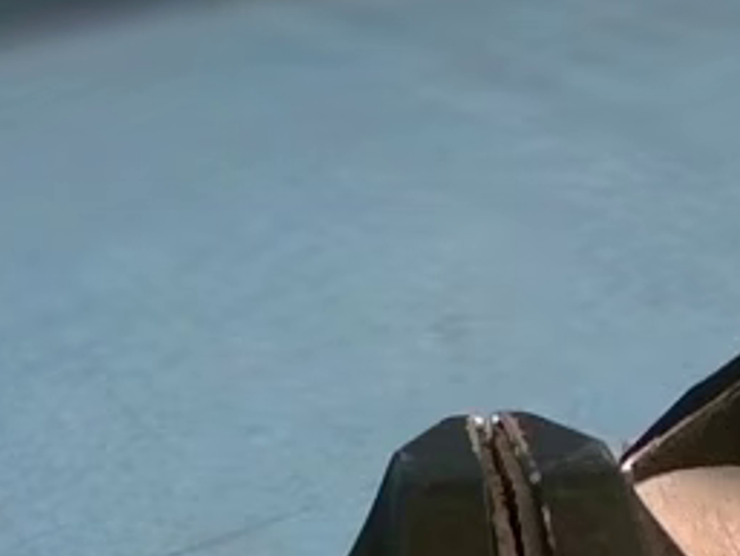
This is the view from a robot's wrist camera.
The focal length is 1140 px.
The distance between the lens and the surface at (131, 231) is 36 centimeters.
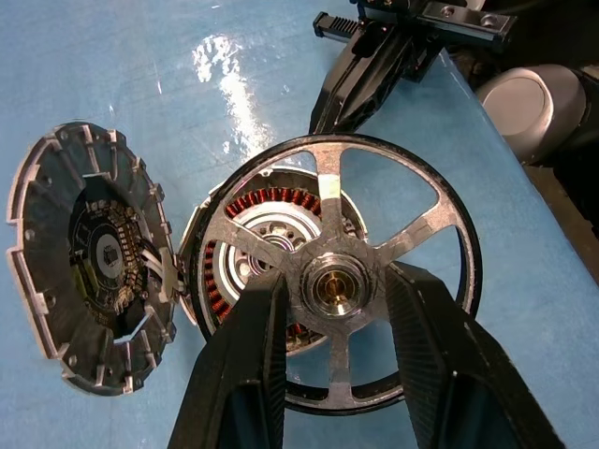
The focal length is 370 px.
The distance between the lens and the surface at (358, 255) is 10 centimeters.
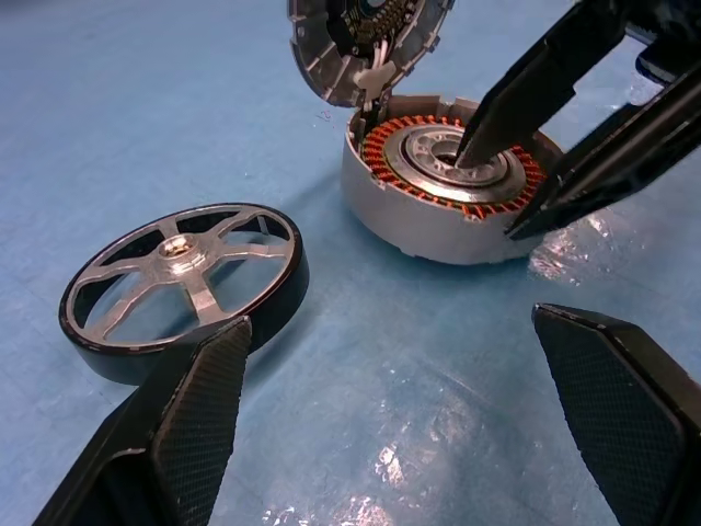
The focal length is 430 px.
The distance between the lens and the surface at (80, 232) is 20 centimeters.
